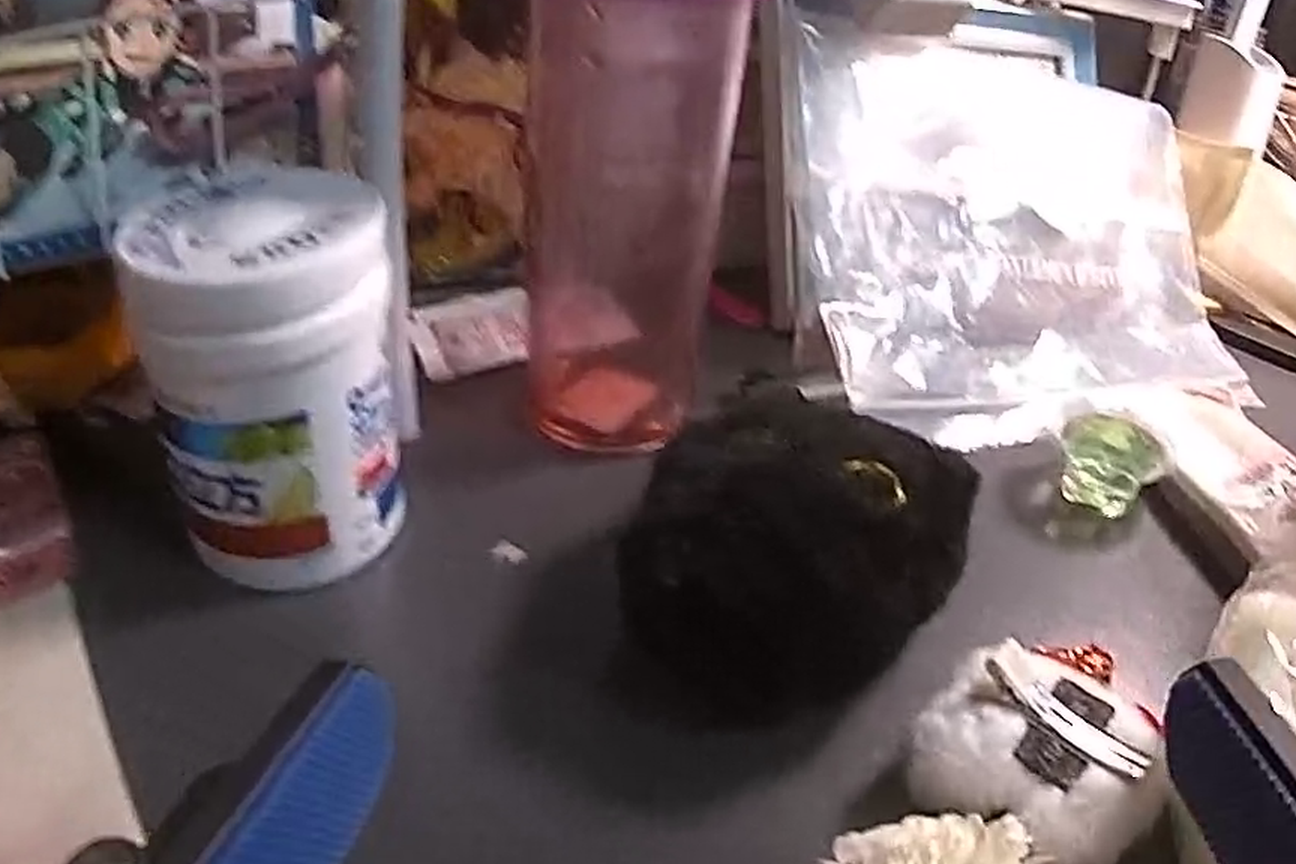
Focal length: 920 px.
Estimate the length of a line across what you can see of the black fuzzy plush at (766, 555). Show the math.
Real span ≈ 7.2 cm
Opposite edges: (641, 495), (918, 628)
Span in the image = √((918 − 641)² + (628 − 495)²) = 307 px
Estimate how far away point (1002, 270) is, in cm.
35.9
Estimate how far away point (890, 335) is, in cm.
32.4
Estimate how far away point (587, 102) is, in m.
0.23
